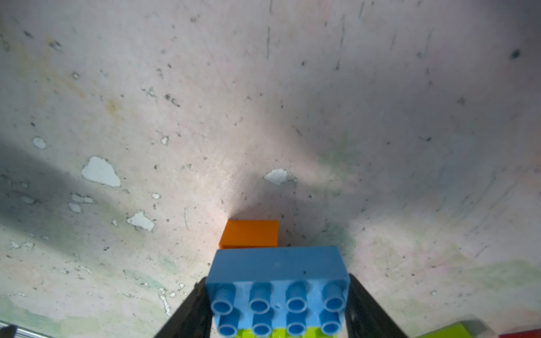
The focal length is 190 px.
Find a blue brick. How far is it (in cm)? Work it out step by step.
Pixel: (273, 288)
Edges: (208, 293), (348, 290)
Size in pixels = sqrt((348 - 208)**2 + (293 - 290)**2) = 140 px
Actual size ~ 5.9 cm
Depth = focal length * actual size / size in pixels = 190 * 5.9 / 140 = 8.0 cm
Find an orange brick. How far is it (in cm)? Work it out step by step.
Pixel: (245, 234)
Edges: (222, 234), (277, 234)
Size in pixels = 277 - 222 = 55 px
Actual size ~ 3.2 cm
Depth = focal length * actual size / size in pixels = 190 * 3.2 / 55 = 11.1 cm
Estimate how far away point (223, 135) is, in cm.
9.7
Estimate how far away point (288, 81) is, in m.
0.084
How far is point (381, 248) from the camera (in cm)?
12.3
